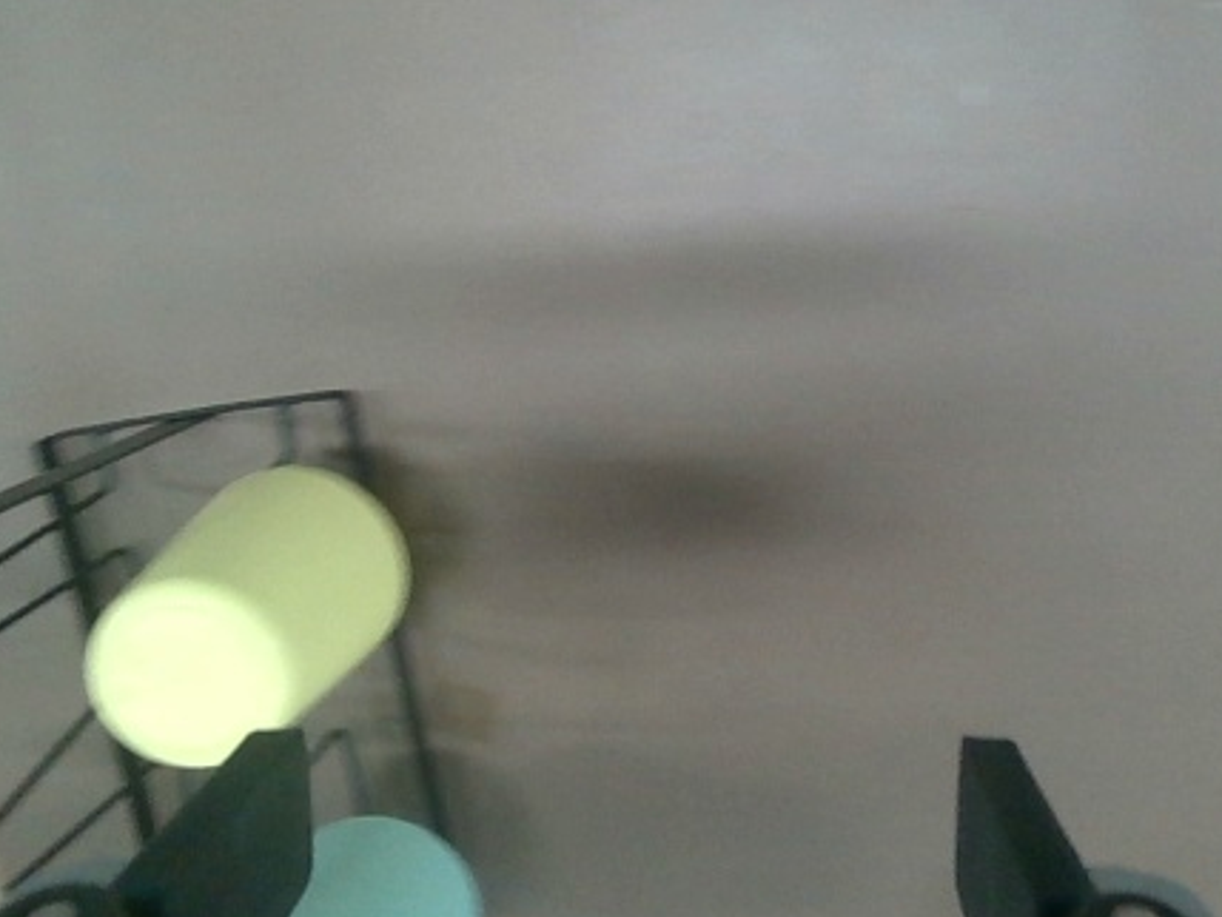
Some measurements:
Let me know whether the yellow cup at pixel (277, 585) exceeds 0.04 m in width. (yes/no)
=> yes
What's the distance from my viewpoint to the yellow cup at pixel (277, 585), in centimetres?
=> roughly 33.3 cm
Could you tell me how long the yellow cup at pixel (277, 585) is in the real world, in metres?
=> roughly 0.107 m
